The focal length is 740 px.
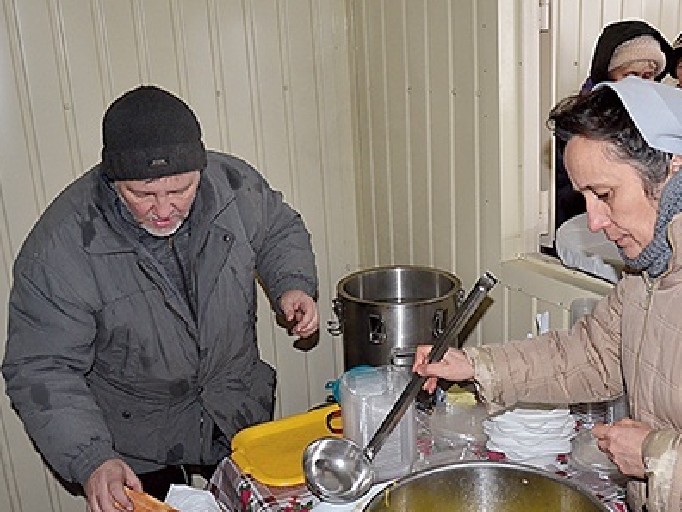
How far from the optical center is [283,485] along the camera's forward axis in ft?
4.94

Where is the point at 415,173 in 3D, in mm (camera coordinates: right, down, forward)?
(271, -298, 2660)

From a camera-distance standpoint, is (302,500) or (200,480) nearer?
(302,500)

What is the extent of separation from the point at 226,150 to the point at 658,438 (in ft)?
6.81

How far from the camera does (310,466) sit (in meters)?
1.44

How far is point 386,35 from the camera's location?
8.78 feet

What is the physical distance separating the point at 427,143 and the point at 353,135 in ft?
1.68

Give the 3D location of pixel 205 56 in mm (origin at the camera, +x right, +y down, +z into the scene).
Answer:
(-483, -716, 2671)

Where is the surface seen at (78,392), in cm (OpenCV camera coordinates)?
(-59, 31, 171)

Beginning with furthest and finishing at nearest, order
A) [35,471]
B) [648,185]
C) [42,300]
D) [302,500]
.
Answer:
1. [35,471]
2. [42,300]
3. [302,500]
4. [648,185]

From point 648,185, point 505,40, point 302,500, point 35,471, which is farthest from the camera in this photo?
point 35,471

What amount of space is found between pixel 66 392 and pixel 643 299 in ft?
4.07

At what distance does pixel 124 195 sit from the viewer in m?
1.79

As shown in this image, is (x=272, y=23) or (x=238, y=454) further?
(x=272, y=23)

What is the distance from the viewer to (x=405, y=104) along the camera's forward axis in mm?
2641

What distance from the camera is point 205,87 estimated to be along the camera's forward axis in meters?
2.70

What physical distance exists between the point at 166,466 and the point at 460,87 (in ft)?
4.70

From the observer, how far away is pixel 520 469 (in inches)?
49.4

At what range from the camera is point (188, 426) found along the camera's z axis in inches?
80.6

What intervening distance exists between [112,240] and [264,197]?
1.69 ft

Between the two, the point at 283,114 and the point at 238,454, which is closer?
the point at 238,454

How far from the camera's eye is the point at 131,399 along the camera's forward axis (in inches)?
79.3

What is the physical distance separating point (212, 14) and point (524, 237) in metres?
1.35
